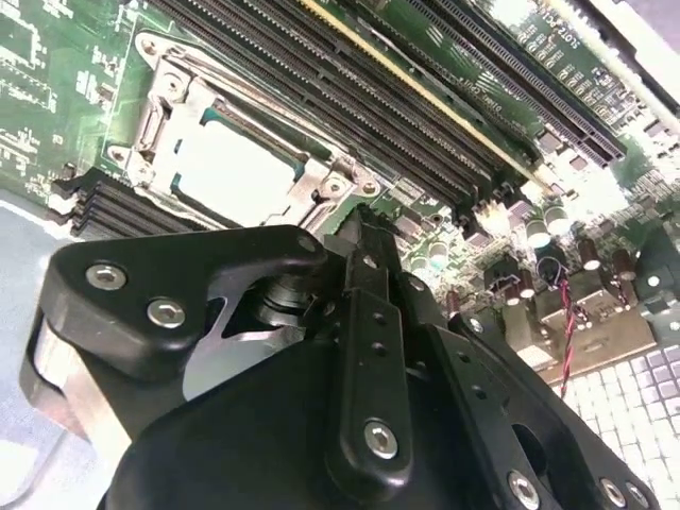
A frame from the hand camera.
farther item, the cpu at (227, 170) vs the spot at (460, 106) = cpu at (227, 170)
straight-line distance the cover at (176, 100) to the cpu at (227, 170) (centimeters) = 3.1
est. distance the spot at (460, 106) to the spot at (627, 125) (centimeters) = 5.6
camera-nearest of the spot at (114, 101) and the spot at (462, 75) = spot at (462, 75)
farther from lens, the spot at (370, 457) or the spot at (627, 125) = spot at (627, 125)
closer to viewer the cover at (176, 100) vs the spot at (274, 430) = spot at (274, 430)
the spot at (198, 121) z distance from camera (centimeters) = 15.5
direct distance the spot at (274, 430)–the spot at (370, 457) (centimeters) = 1.5
